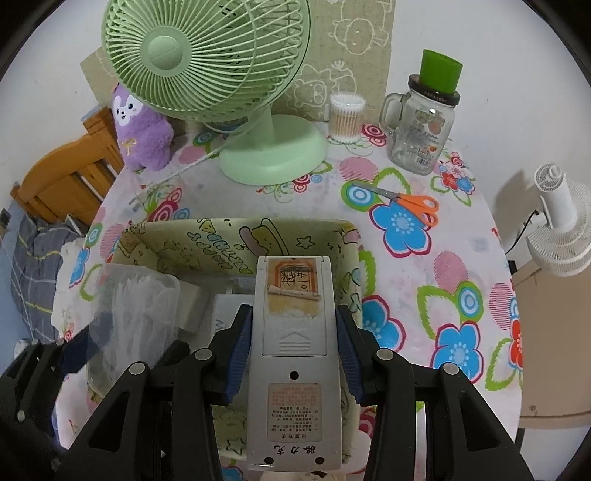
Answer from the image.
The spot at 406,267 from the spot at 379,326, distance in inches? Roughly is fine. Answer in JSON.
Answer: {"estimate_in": 3}
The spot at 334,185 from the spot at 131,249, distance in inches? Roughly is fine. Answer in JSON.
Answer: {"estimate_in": 10}
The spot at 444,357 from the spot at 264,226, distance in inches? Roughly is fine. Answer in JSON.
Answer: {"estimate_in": 9}
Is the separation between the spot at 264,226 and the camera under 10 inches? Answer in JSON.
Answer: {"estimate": true}
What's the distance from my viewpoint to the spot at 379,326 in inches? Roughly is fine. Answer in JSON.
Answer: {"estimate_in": 8}
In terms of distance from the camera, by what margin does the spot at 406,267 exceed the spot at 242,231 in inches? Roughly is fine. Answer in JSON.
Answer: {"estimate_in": 3}
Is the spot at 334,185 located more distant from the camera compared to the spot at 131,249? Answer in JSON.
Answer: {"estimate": true}
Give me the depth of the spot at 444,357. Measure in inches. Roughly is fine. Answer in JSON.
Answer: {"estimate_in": 7}
